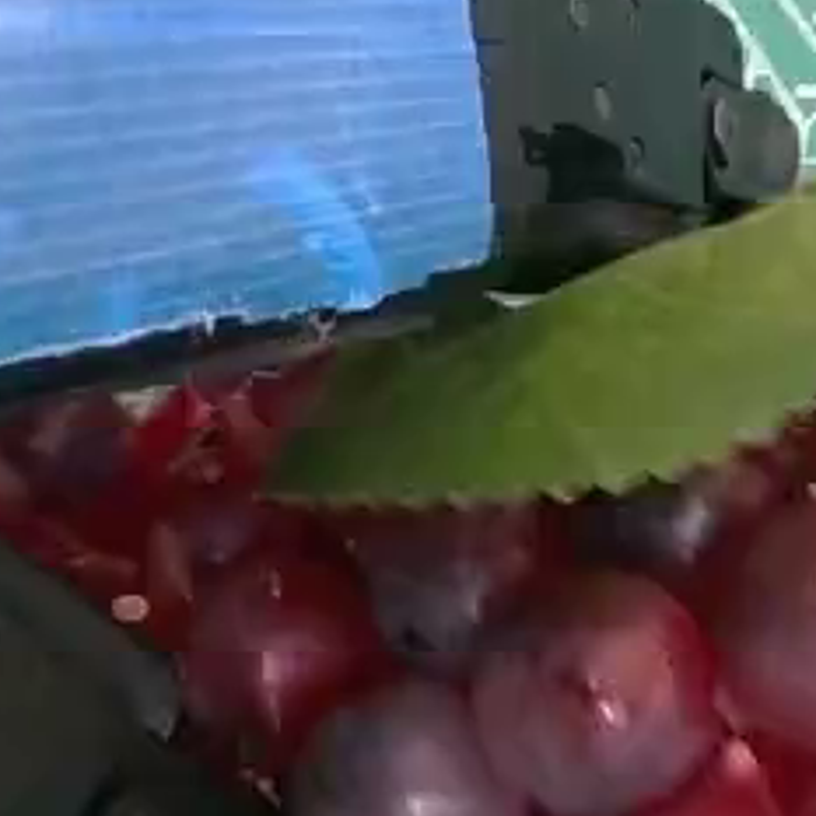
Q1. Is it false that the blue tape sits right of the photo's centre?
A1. yes

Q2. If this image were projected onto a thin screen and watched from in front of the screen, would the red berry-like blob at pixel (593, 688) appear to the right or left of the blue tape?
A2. right

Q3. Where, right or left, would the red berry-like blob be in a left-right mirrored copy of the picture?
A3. left

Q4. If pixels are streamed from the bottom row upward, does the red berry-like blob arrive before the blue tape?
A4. yes

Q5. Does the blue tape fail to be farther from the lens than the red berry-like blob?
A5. yes

